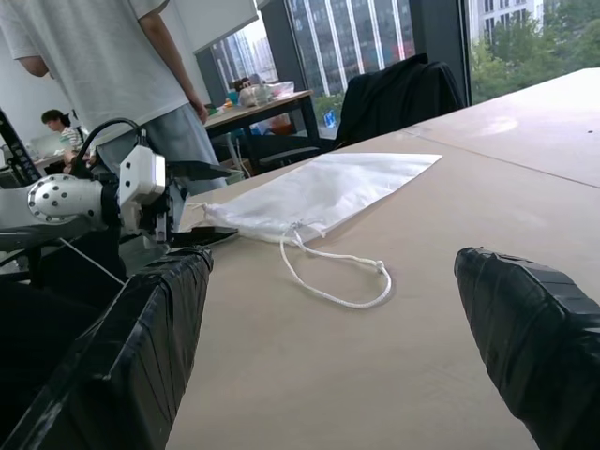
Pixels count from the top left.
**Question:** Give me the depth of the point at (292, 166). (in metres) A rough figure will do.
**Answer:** Roughly 0.65 metres from the viewpoint.

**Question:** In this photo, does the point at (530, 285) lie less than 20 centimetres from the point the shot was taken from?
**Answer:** yes

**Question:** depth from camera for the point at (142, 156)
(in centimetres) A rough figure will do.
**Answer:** It's 34 centimetres away.

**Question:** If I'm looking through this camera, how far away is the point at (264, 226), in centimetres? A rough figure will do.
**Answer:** Around 42 centimetres.

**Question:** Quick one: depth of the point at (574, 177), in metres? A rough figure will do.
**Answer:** The depth is 0.34 metres.

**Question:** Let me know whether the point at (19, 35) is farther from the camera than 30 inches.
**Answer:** yes

